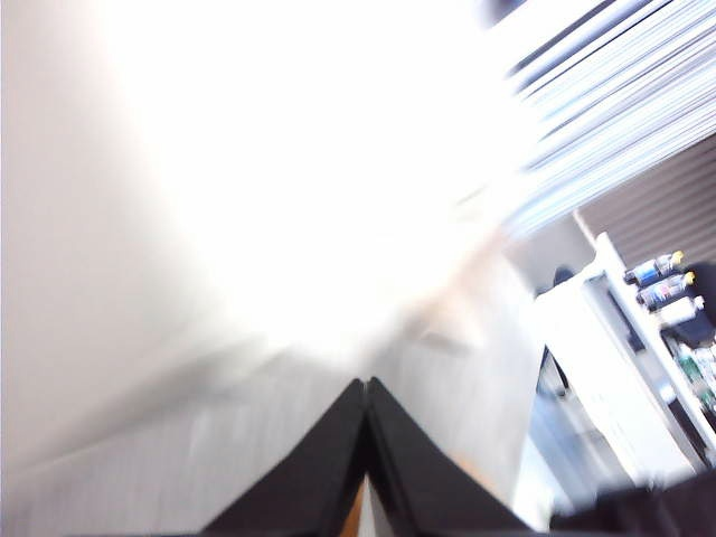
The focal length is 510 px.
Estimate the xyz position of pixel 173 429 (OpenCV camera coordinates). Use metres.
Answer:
(-0.112, 0.093, 0.297)

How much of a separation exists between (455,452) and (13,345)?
39.7cm

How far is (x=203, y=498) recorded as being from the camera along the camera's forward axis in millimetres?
290

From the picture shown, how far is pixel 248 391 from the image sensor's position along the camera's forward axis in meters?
0.352

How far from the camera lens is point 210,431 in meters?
0.314

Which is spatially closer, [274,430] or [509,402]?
[274,430]

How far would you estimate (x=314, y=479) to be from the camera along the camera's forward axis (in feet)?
0.261

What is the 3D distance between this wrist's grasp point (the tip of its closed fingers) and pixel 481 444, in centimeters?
47.9

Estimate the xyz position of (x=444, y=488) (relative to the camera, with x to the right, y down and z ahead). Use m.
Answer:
(0.011, 0.032, 0.074)

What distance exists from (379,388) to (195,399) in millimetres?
238

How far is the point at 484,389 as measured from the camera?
2.058 feet

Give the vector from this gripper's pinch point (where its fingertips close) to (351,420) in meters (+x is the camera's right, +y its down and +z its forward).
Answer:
(-0.004, 0.000, -0.023)

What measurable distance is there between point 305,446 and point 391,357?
16.54 inches

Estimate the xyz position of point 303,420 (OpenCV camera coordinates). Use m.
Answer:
(-0.047, 0.112, 0.378)

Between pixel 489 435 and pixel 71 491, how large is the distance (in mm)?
447

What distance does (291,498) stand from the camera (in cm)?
7.4

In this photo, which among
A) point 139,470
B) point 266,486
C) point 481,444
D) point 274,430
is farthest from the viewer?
point 481,444

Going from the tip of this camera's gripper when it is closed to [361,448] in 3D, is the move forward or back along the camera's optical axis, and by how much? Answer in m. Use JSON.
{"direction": "back", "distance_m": 0.018}

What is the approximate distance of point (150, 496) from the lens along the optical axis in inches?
10.62

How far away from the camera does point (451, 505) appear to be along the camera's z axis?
7.0 centimetres

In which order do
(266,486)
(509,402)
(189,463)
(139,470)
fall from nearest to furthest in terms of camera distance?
(266,486) < (139,470) < (189,463) < (509,402)

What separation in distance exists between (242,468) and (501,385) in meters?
0.439

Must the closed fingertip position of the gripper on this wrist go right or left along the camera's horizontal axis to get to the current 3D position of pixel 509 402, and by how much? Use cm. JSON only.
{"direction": "right", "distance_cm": 18.7}

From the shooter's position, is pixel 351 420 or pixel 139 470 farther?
pixel 139 470

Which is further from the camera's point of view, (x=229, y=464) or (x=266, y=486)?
(x=229, y=464)

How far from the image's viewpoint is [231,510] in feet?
0.239

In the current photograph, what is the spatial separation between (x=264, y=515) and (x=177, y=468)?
248 mm
